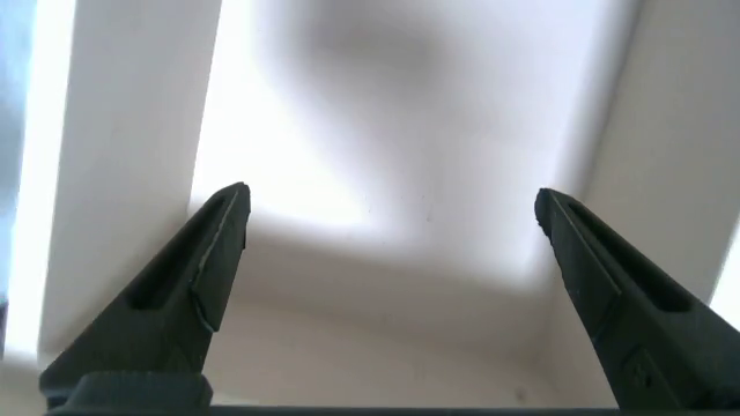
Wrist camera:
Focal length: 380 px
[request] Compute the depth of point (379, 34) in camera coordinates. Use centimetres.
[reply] Around 29.3 cm.
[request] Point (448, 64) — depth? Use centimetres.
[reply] Around 29.5 cm.
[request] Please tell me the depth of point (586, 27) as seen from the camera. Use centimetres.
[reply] Around 28.6 cm.
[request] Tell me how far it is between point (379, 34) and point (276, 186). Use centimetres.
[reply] Around 14.8 cm.
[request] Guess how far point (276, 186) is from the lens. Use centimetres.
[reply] Around 32.1 cm.
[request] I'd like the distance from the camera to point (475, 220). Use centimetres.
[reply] Around 31.6 cm.
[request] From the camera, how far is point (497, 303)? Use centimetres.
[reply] Around 32.9 cm.
